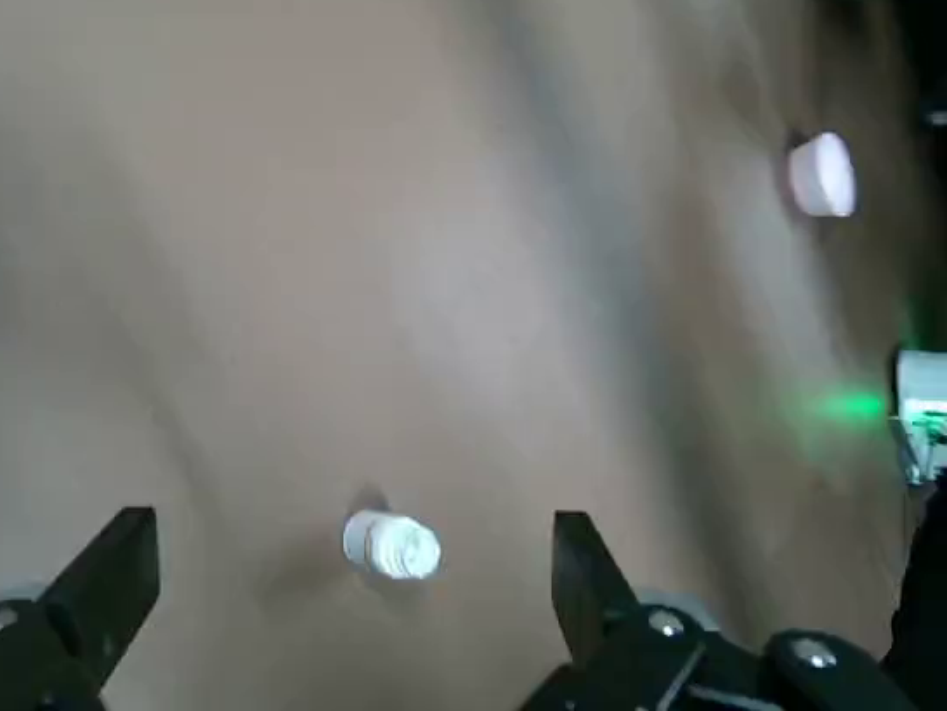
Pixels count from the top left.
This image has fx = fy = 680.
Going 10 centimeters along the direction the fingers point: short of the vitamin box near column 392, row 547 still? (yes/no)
yes

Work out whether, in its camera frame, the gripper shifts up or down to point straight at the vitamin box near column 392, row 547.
In the wrist camera frame, the gripper points at the vitamin box near column 392, row 547 by going down.

